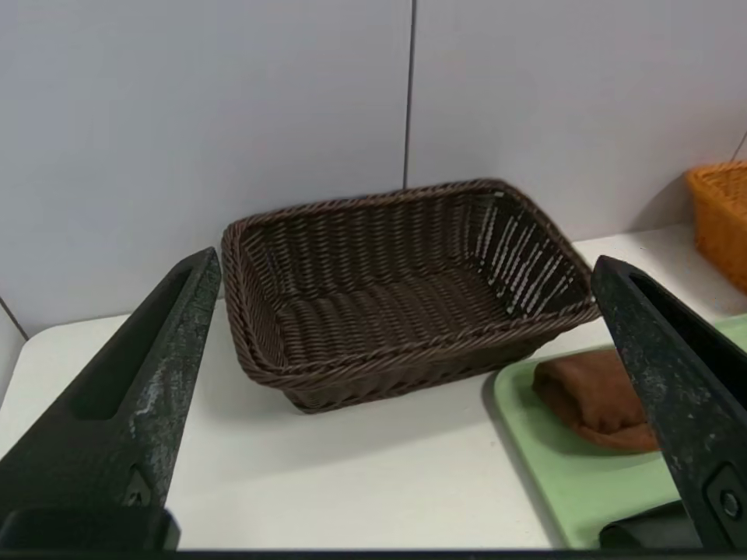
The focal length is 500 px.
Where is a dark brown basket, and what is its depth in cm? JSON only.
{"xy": [399, 290], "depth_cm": 53.0}
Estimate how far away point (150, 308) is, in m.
0.094
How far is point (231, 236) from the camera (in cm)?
44.8
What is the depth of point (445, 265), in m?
0.552
